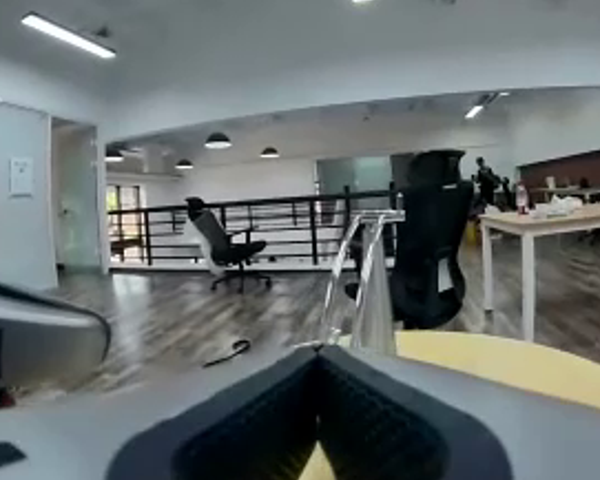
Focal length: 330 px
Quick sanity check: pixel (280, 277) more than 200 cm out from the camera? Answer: yes
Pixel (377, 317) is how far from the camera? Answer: Its depth is about 36 cm.
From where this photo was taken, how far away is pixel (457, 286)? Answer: It's 161 cm away.
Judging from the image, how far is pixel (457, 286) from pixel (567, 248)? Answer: Close to 370 cm.
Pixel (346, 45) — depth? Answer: The camera is 387 cm from pixel (346, 45).
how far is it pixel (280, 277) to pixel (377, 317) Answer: My estimate is 396 cm.
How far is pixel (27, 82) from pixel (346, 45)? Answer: The distance is about 436 cm.
